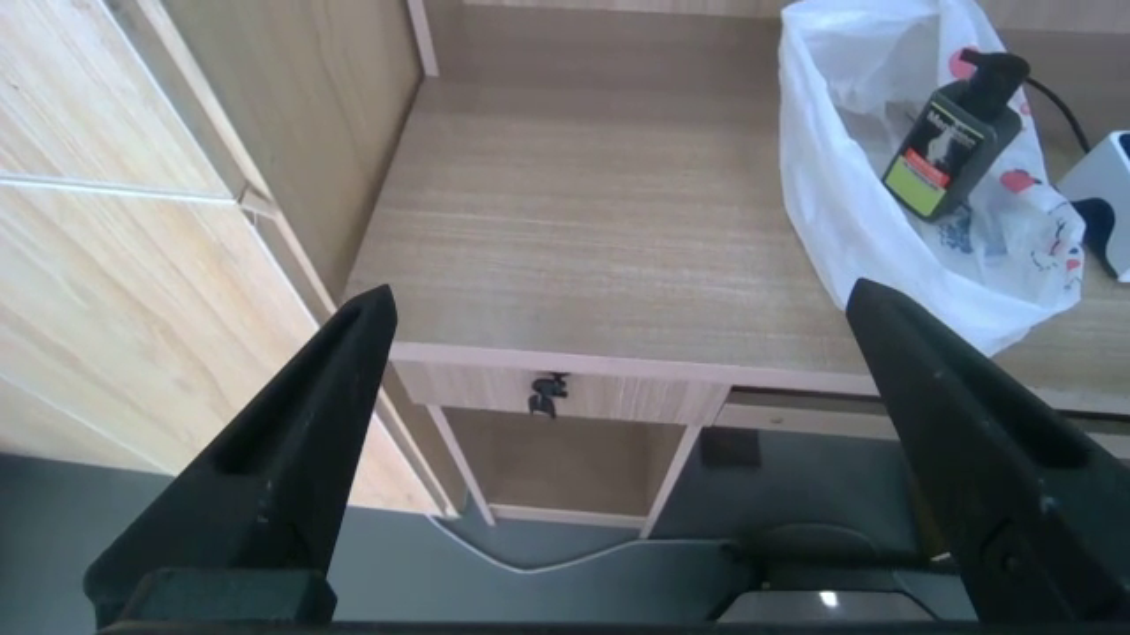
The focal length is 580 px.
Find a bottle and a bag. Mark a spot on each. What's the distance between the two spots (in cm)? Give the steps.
Bottle: pixel (966, 124), depth ≈ 42.4 cm
Bag: pixel (986, 265), depth ≈ 45.5 cm
Difference in the image plane ≈ 10.6 cm
Depth difference = 45.5 - 42.4 = 3.1 cm
Straight-line distance = √(difference in the image plane² + depth difference²) = √(10.6² + 3.1²) = 11.0 cm
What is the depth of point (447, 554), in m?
0.999
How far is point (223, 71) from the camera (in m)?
0.311
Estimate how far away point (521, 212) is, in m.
0.488
